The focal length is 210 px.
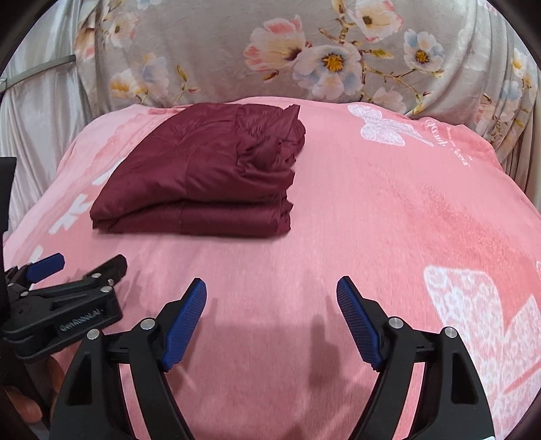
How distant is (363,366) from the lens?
10.5cm

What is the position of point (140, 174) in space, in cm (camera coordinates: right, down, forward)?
(-13.0, -5.2, 17.3)

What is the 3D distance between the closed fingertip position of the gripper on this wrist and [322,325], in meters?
0.05

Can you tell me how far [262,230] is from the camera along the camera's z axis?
184 mm

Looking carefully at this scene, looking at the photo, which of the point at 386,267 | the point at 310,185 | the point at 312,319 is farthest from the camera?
the point at 310,185

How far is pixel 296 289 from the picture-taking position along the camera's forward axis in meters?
0.15

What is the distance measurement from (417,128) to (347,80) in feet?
0.88

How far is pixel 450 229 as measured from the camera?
0.612ft

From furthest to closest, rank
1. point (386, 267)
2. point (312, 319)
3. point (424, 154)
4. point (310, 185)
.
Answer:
point (424, 154) → point (310, 185) → point (386, 267) → point (312, 319)

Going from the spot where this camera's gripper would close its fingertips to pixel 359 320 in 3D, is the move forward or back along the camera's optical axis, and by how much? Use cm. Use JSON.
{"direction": "back", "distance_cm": 4.9}

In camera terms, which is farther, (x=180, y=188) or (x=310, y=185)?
(x=310, y=185)

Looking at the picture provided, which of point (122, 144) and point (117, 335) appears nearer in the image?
point (117, 335)

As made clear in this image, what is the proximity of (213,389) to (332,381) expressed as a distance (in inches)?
2.95

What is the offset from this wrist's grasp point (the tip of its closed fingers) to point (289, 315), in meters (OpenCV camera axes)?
(0.012, 0.026, 0.010)

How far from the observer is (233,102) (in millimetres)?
588

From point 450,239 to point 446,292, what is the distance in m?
0.08

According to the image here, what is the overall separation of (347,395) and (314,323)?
0.06 meters

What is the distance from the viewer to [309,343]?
0.403 ft

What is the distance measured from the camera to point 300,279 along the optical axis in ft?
0.53

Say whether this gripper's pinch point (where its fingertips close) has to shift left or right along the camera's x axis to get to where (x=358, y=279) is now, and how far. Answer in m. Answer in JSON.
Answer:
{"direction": "right", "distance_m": 0.069}

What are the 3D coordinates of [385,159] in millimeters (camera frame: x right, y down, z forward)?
(202, -120, 319)

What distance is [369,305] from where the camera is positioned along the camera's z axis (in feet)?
0.27

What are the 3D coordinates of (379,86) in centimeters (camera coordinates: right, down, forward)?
(34.5, -45.1, 49.3)

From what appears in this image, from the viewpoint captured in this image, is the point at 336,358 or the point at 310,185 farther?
the point at 310,185

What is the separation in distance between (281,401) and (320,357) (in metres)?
0.04

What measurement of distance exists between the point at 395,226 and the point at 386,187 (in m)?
0.08

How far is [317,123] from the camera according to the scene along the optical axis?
432 millimetres
